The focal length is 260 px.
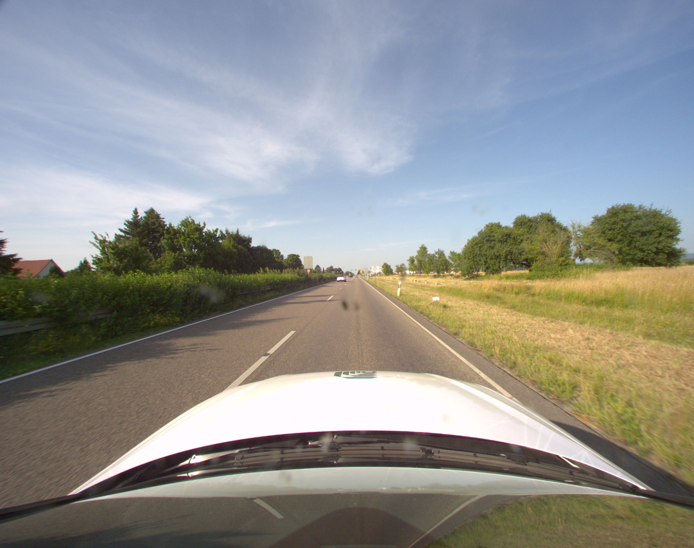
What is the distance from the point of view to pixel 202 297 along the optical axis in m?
10.6

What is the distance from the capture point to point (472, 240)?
4473 cm

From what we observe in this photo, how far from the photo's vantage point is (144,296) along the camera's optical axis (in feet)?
25.6

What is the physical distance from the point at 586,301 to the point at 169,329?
15.6 metres

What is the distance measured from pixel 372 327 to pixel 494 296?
10263mm

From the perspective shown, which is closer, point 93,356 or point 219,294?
point 93,356

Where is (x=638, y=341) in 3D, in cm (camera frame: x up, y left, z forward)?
(-152, -642, 582)

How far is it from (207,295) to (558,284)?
57.9ft

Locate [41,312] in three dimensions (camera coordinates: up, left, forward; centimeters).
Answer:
(-81, 632, 529)

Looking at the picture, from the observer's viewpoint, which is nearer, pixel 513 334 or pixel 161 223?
pixel 513 334

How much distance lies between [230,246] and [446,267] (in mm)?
50330

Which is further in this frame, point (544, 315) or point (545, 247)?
point (545, 247)

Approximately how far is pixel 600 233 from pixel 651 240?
184 inches

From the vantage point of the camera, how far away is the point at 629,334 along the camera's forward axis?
6217mm

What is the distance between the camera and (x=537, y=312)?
10.1m

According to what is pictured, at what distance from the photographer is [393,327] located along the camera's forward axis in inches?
292

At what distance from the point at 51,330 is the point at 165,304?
302cm

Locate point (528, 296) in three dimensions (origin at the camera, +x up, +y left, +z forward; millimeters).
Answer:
(-1286, -9791, 14388)

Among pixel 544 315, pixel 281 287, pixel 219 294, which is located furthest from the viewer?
pixel 281 287

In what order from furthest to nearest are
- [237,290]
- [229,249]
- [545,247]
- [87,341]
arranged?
[229,249] → [545,247] → [237,290] → [87,341]

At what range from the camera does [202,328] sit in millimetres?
7750

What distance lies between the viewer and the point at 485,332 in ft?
22.1

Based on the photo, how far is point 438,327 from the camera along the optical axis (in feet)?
23.6
